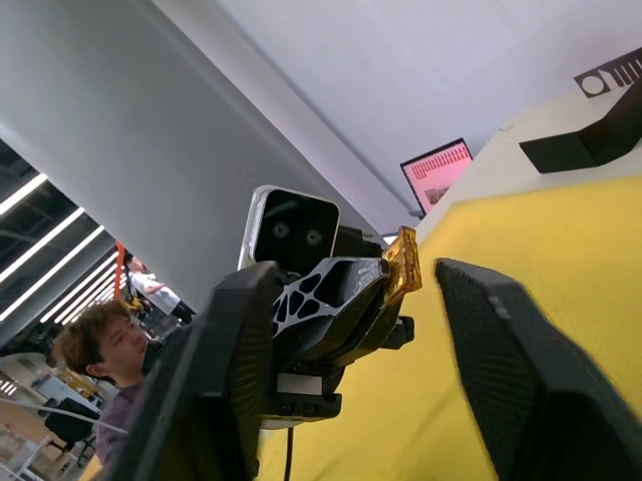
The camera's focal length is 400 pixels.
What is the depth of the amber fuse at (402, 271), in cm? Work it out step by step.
Actual size ≈ 1.9 cm
Edges: (400, 228), (404, 297)
Size in pixels = √((404 - 400)² + (297 - 228)²) = 69 px
Distance = focal length · actual size / size in pixels = 400 · 1.9 / 69 = 11.0 cm
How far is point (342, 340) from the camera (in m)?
0.123
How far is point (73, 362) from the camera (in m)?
0.999
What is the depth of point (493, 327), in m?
0.072
